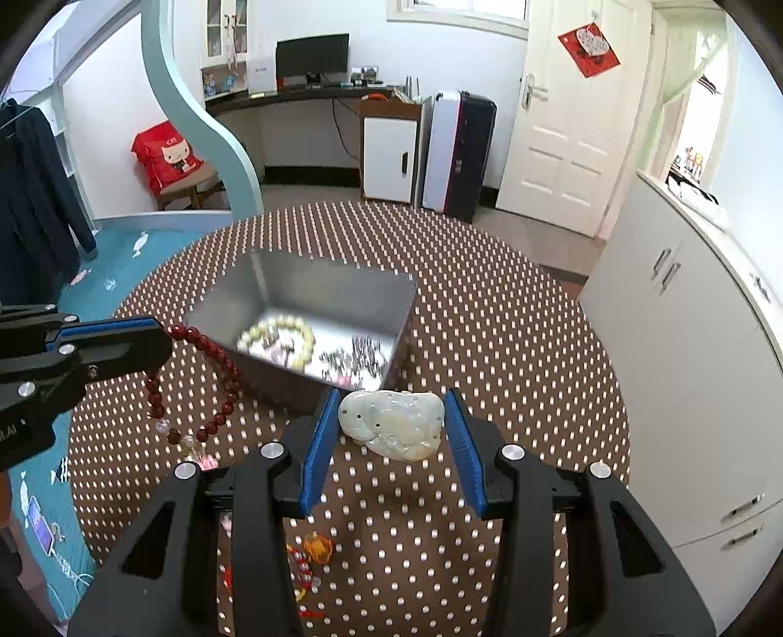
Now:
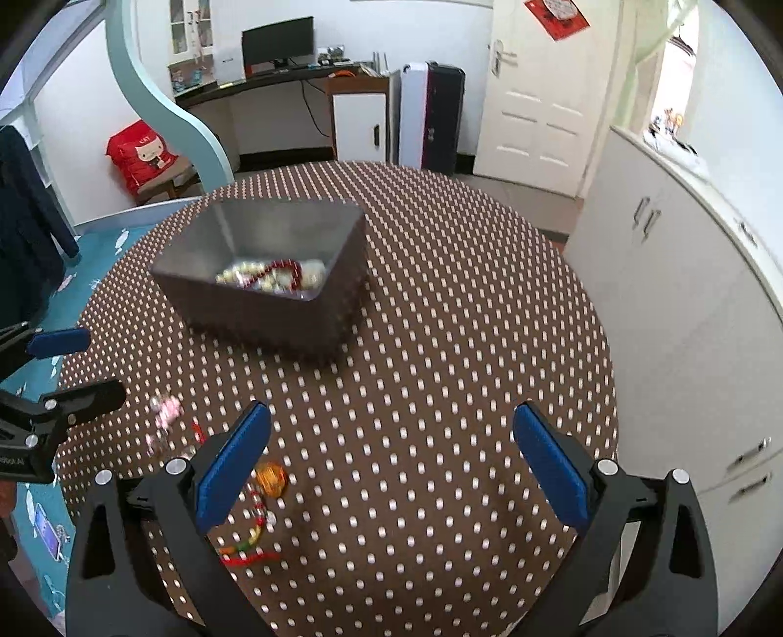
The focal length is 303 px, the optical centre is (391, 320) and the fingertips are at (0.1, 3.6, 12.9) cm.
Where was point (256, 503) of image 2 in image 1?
[303, 570]
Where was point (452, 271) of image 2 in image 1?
[478, 339]
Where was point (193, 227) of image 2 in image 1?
[229, 276]
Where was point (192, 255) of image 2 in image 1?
[229, 304]
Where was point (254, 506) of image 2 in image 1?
[301, 572]
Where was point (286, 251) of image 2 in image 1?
[325, 307]
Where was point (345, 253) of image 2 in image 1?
[402, 335]
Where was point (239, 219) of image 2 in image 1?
[275, 268]
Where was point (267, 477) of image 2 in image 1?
[315, 547]
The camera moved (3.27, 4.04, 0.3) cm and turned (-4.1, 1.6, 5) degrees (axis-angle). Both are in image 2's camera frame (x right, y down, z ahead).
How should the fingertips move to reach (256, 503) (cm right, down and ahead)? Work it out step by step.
Match in image 1: (303, 570)
Lens distortion: too large to triangulate
Depth by eye: about 13.9 cm
Right of the camera: about -7.8 cm
Down from the camera: about 10.7 cm
Offset = (right, down, depth) - fingertips = (-7.8, 10.7, 13.9) - (0.1, 3.6, 12.9) = (-7.9, 7.1, 1.0) cm
Between the fingers? no
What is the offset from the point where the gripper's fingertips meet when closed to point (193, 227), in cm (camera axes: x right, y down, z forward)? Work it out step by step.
Match in image 1: (229, 276)
Lens distortion: too large to triangulate
Depth by eye: about 20.6 cm
Right of the camera: about -16.6 cm
Down from the camera: about -7.8 cm
Offset = (right, down, depth) - fingertips = (-16.6, -7.8, 20.6) - (0.1, 3.6, 12.9) = (-16.7, -11.4, 7.7) cm
Between the fingers? no
